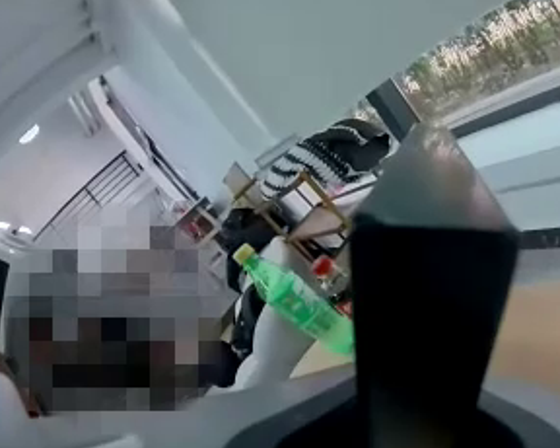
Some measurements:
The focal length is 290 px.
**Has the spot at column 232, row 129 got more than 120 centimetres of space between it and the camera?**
yes

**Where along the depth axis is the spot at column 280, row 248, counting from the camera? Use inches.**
62.7 inches

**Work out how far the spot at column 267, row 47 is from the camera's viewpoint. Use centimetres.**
140.3 centimetres

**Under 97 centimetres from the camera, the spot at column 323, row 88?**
no

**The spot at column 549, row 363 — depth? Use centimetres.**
18.1 centimetres

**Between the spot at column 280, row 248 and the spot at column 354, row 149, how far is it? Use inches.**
29.6 inches

